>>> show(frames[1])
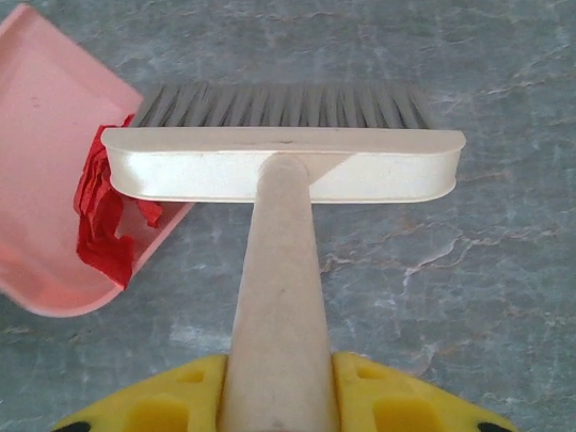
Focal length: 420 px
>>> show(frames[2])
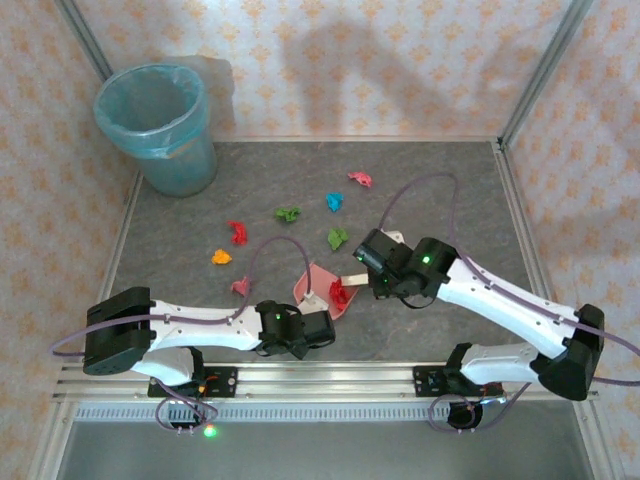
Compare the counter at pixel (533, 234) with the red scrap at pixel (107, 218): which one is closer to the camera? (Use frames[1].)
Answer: the red scrap
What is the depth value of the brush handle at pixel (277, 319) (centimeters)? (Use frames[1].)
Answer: about 9.2 cm
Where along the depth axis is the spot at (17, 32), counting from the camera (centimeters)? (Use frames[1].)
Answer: about 23.8 cm
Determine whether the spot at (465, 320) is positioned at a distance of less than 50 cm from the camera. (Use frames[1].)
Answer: yes
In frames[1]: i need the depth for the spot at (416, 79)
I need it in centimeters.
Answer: about 24.3 cm
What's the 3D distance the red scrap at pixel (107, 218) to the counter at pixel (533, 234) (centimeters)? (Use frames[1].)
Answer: about 24.2 cm
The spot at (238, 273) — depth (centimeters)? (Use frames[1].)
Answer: about 24.9 cm
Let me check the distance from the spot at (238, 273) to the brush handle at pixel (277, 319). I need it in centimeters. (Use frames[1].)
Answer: about 16.0 cm
